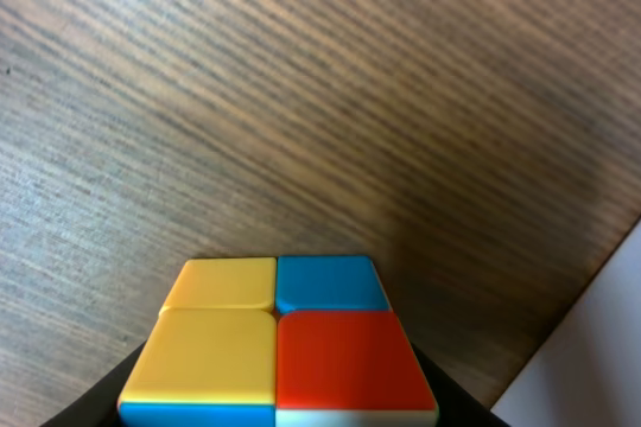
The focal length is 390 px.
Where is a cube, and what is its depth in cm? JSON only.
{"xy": [353, 383], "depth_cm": 6.1}
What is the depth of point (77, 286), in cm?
11.2
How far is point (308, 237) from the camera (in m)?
0.103
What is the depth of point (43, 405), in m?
0.129
